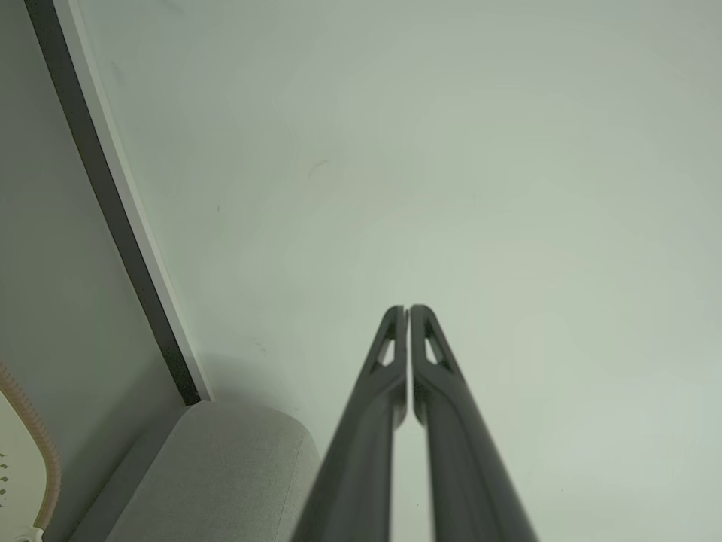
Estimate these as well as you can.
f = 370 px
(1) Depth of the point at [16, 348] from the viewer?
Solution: 0.502 meters
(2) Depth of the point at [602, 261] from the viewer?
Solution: 0.601 meters
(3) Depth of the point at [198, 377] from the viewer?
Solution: 0.817 meters
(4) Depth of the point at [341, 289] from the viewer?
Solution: 0.681 meters
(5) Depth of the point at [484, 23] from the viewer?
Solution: 0.464 meters
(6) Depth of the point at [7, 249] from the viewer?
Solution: 0.496 meters
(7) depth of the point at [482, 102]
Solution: 0.507 meters
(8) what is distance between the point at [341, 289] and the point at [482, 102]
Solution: 0.384 meters
